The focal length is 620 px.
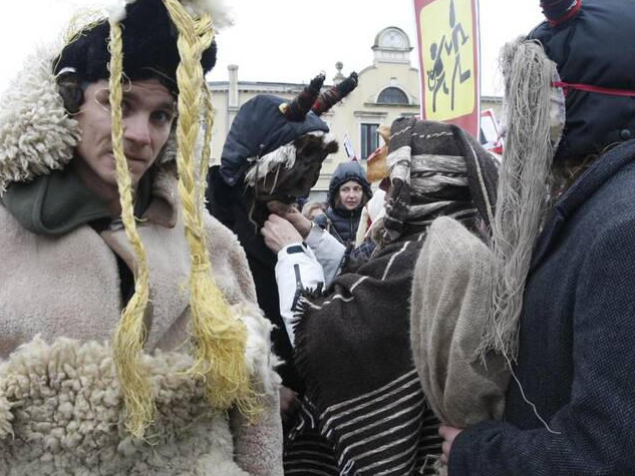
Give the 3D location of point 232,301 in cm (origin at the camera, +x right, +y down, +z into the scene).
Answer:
(-22, 16, 161)

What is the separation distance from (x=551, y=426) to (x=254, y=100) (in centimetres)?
176

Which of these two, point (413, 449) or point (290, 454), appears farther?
point (290, 454)

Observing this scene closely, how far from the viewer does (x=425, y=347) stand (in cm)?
153

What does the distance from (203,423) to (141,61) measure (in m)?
0.87

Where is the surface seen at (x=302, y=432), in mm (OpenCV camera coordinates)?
(-58, 700, 2242)

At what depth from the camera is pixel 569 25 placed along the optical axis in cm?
144

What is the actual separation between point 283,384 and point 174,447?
90cm

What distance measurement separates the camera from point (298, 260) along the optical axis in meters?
2.25

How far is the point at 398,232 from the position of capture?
1.99 metres

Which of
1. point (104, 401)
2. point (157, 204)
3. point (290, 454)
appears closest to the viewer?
point (104, 401)

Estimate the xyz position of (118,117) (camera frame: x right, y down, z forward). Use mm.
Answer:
(-433, -262, 1326)

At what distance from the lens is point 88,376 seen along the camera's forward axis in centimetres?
129

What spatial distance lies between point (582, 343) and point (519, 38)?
2.38 ft

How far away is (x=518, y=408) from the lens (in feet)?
4.65

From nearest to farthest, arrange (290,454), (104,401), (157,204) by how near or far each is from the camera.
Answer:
(104,401) → (157,204) → (290,454)

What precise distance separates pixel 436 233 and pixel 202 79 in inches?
27.1

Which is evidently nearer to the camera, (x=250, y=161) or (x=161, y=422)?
(x=161, y=422)

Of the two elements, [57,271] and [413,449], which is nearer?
[57,271]

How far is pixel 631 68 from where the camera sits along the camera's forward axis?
1.38 m

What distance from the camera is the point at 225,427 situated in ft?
5.10

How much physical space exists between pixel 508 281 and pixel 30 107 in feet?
3.81

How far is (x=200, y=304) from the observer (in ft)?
4.40
